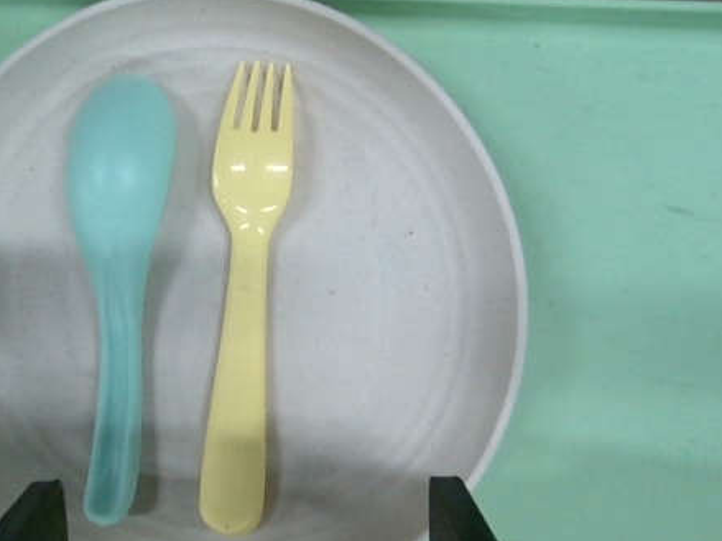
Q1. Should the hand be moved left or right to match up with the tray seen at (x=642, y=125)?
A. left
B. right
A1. B.

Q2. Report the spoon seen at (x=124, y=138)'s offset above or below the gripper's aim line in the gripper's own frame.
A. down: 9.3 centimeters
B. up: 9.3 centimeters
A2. B.

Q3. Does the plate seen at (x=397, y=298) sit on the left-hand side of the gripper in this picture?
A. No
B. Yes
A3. A.

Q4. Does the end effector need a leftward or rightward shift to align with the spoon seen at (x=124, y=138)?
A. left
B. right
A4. A.

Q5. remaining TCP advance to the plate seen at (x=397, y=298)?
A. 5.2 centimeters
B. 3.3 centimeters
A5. A.

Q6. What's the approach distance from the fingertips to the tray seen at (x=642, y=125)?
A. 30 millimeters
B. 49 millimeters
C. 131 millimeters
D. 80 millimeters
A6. B.

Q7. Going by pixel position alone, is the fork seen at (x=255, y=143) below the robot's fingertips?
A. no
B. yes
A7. A.

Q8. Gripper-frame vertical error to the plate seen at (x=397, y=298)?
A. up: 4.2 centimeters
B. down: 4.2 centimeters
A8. A.

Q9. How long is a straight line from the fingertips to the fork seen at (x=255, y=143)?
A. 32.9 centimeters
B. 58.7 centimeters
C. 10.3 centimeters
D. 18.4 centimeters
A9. C.

